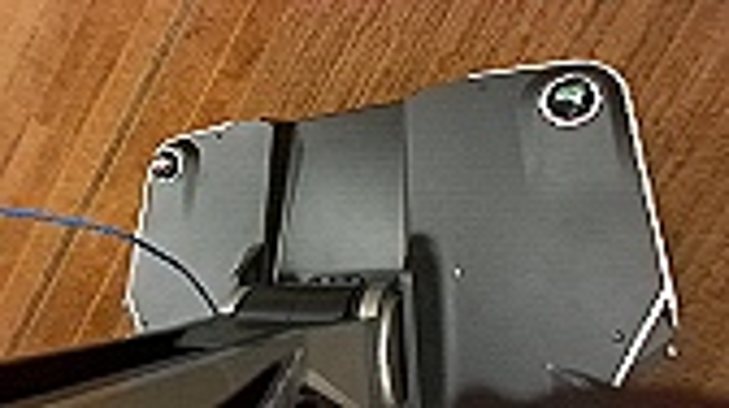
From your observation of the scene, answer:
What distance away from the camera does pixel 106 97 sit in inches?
40.66

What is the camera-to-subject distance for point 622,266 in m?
0.36

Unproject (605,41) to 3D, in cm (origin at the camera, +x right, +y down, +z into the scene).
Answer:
(39.2, -26.5, 63.6)

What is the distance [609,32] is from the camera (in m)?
0.63

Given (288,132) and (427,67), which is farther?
(427,67)

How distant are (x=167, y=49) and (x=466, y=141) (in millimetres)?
880

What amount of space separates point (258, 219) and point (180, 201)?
0.14 metres

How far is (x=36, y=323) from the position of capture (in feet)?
3.42

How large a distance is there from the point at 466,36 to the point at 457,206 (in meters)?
0.44

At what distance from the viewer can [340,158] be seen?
527mm

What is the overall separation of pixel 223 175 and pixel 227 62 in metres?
0.48

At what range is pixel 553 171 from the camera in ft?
1.29

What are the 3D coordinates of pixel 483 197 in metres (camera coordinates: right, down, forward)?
(0.126, -0.007, 0.411)

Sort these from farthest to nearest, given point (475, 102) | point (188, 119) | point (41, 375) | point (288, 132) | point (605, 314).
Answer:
point (188, 119) > point (288, 132) > point (475, 102) > point (605, 314) > point (41, 375)

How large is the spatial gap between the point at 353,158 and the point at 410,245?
15.2 centimetres

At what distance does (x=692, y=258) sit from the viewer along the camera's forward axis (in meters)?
0.56

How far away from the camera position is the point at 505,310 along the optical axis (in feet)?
1.25

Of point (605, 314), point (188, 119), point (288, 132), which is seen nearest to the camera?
point (605, 314)

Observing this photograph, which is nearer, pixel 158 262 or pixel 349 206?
pixel 349 206

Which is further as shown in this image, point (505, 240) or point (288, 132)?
point (288, 132)

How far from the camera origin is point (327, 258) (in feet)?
1.62

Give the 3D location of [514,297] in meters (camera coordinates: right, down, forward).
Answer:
(0.147, 0.091, 0.383)

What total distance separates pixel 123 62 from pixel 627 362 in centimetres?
121.0
